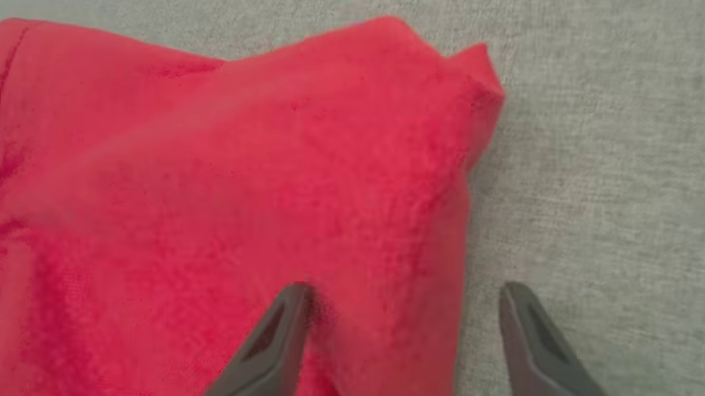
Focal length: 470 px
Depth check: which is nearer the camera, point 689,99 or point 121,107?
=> Point 689,99, by the look of it.
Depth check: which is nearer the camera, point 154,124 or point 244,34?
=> Point 154,124, by the look of it.
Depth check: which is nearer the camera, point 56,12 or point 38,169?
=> Point 38,169, by the look of it.
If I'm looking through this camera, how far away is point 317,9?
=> Roughly 0.185 metres from the viewpoint.
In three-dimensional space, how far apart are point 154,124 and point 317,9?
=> About 0.073 metres, straight-line.
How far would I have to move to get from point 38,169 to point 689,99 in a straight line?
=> 0.214 metres
